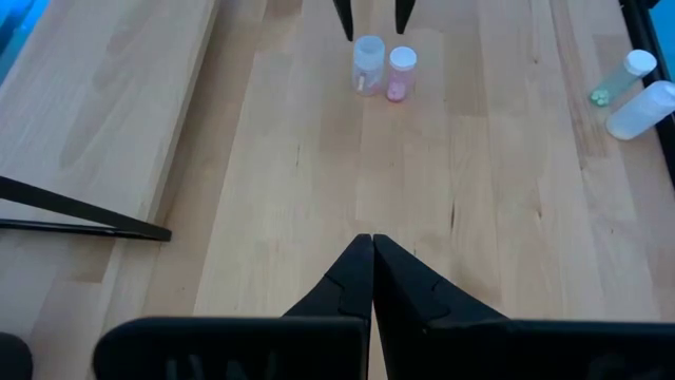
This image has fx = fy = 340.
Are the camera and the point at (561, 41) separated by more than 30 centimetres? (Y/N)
Y

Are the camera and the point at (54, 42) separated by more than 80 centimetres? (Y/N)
N

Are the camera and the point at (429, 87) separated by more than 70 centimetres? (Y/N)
N

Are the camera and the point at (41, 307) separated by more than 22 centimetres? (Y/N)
Y

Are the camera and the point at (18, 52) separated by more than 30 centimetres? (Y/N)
Y

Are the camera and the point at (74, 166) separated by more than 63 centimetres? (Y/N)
N

